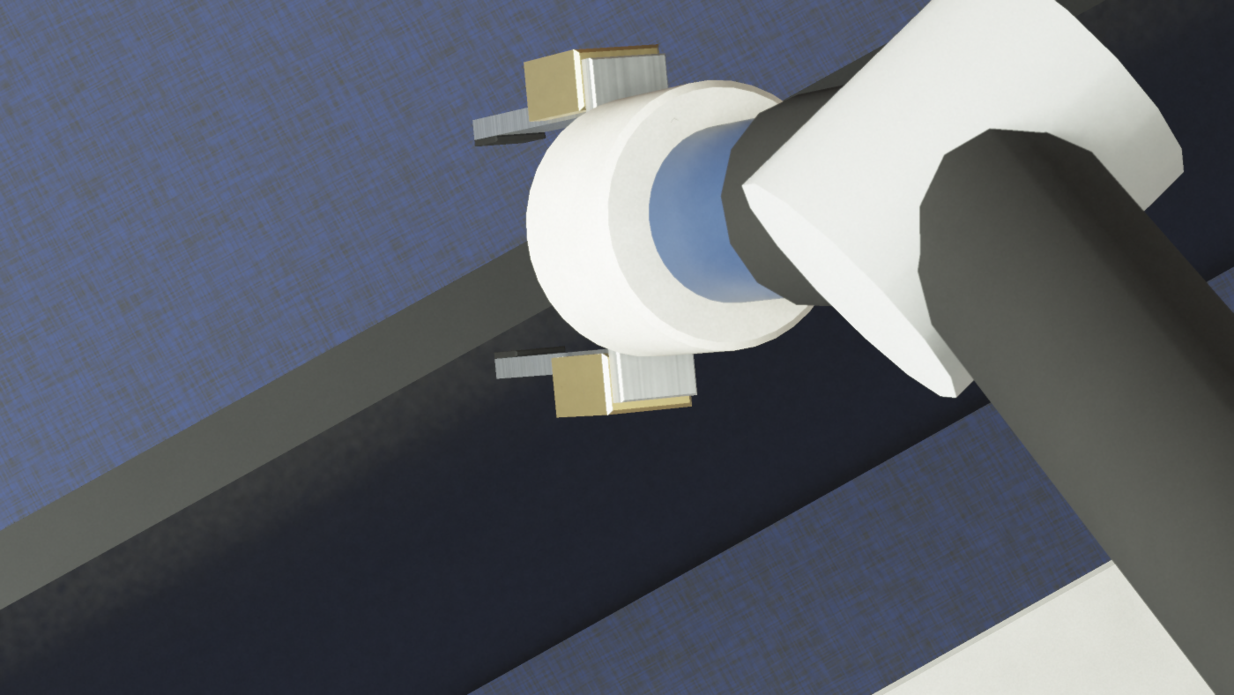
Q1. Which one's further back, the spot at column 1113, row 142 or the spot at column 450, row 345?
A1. The spot at column 450, row 345.

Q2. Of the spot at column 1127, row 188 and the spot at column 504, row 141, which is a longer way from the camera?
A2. The spot at column 504, row 141.

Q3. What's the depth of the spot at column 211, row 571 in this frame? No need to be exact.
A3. 136 cm.

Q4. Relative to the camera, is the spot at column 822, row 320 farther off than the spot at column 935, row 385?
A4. Yep.

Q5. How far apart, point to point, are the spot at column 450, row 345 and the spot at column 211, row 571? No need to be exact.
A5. 17 cm.

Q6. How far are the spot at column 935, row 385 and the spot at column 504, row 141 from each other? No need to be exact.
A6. 25 cm.

